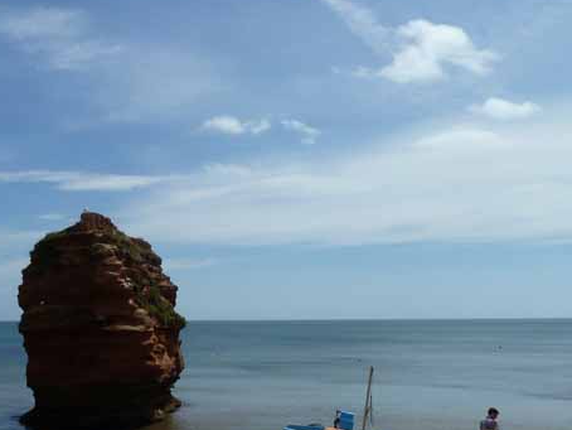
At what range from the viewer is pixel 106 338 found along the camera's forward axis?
1340 inches

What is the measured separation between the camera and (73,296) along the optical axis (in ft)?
112

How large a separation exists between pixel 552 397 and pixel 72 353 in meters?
37.6

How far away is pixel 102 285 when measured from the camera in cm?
3404

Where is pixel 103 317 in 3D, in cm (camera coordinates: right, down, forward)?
(-941, 527, 3381)

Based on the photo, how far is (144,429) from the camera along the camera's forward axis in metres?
34.5

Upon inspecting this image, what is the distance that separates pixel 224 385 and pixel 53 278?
3138cm

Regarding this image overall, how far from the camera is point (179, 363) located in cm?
4352

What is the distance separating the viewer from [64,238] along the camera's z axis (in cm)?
3485

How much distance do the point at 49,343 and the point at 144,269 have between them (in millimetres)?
7370

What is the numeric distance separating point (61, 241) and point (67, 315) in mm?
4028

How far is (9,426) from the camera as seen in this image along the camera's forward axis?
3594 cm

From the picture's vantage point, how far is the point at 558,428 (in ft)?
123

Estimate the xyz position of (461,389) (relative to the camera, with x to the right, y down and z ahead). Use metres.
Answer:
(15.35, 15.43, 60.83)

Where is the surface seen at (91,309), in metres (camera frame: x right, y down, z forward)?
(-10.07, 4.88, 33.80)

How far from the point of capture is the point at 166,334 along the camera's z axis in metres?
40.0
